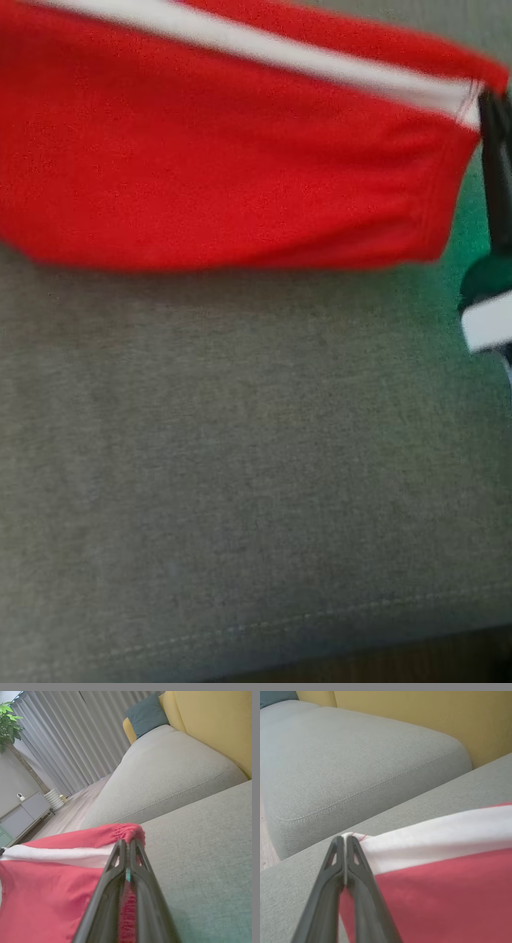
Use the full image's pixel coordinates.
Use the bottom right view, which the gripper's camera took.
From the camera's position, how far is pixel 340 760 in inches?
17.72

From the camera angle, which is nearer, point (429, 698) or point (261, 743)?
point (429, 698)

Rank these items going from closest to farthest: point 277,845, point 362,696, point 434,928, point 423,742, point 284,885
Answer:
point 434,928
point 284,885
point 277,845
point 423,742
point 362,696

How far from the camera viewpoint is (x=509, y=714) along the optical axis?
48.7 centimetres

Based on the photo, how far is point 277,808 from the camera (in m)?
0.37

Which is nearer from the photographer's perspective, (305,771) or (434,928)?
(434,928)

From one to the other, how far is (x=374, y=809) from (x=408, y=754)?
6.50 inches

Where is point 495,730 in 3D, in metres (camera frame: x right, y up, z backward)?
(0.268, 0.216, -0.518)

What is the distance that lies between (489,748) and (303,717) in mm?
846

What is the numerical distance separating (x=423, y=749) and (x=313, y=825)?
1.078 ft

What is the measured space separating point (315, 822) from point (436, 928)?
0.28 metres

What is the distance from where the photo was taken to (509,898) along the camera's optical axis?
0.17 meters

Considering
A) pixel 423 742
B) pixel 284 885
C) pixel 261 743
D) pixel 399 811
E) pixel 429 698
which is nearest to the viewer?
pixel 284 885

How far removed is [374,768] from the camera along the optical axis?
430mm

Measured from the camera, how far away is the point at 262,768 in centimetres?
55.3

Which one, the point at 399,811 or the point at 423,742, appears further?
the point at 423,742

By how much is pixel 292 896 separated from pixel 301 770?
0.36 meters

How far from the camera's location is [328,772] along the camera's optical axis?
1.379 feet

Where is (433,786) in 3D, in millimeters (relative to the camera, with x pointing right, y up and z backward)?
(111, 74, -475)

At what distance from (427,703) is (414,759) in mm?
290

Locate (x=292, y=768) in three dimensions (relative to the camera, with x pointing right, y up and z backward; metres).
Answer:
(-0.257, 0.138, -0.462)

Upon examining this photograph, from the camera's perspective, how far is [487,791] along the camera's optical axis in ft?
0.96

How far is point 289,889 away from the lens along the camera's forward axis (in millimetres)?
190
